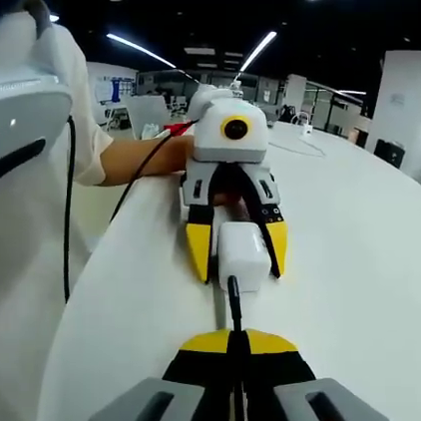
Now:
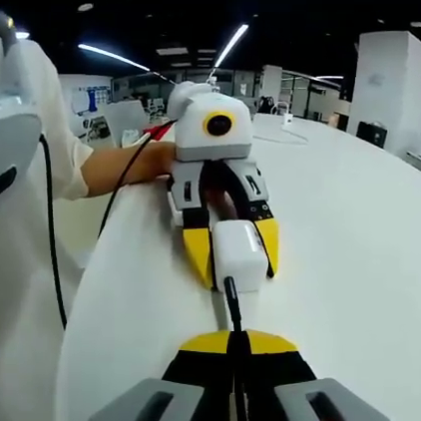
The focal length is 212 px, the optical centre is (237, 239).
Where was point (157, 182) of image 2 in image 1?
[173, 176]
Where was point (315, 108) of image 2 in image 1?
[336, 121]
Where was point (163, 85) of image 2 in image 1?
[187, 83]
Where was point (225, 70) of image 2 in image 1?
[251, 75]
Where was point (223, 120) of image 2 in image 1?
[241, 125]
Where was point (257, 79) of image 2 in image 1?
[281, 87]
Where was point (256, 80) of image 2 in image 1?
[280, 88]
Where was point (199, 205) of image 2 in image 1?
[206, 202]
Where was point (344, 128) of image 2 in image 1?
[363, 144]
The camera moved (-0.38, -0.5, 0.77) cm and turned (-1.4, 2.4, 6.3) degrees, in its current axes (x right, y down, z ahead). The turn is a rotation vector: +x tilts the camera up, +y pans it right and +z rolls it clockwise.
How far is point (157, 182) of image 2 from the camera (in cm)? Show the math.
Same point in image 1: (173, 176)
Lens distortion: too large to triangulate
Depth by eye: about 31.2 cm
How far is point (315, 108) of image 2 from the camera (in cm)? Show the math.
Same point in image 1: (336, 121)
Lens distortion: too large to triangulate
Depth by eye: about 482.2 cm
